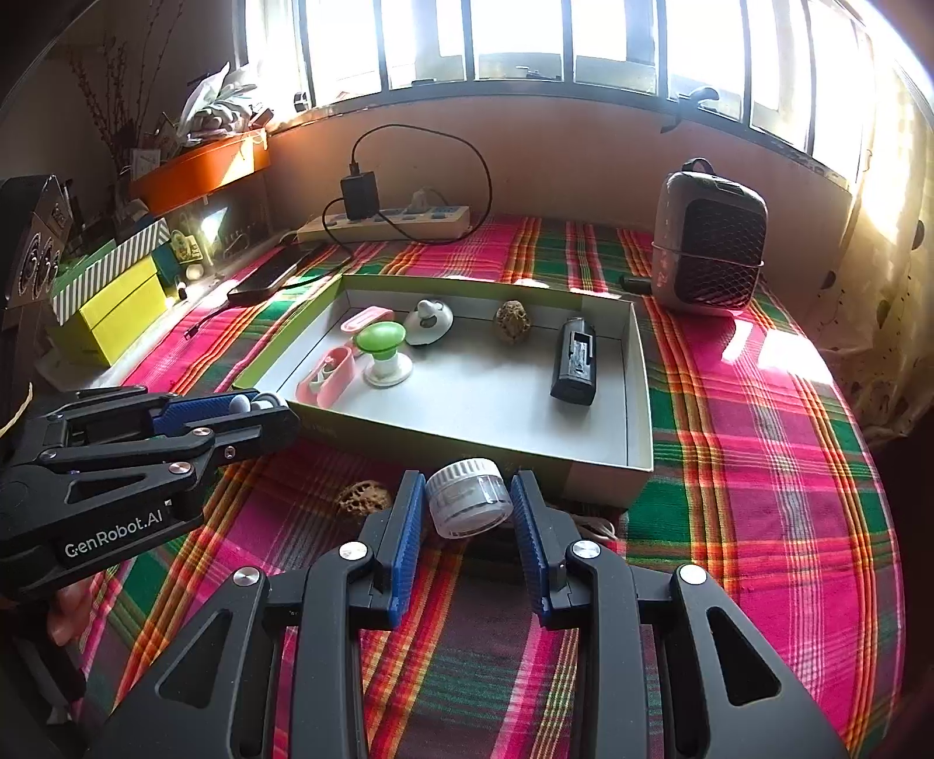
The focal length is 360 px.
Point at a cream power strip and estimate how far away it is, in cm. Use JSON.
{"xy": [442, 222], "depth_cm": 41.6}
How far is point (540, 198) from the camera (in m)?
0.474
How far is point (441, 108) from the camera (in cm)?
40.7
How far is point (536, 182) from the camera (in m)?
0.458
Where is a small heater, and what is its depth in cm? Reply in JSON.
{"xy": [711, 222], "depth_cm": 22.0}
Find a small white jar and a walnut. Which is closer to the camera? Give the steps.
Small white jar: at (468, 496), depth ≈ 10.9 cm
Walnut: at (511, 322), depth ≈ 24.0 cm
Compare the depths: 10.9 < 24.0
Closer to the camera: small white jar
